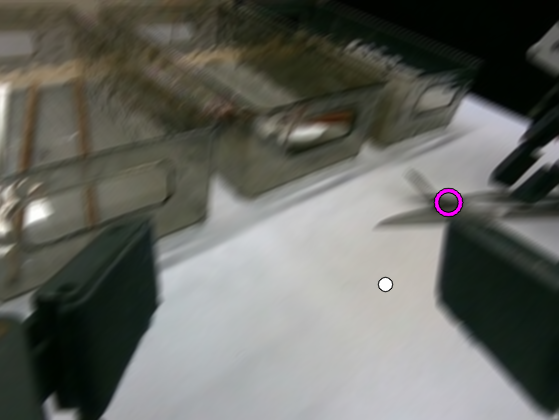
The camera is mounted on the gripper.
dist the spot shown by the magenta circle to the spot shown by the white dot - 0.132 m.
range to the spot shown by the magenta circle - 0.344 m.
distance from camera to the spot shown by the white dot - 0.257 m.
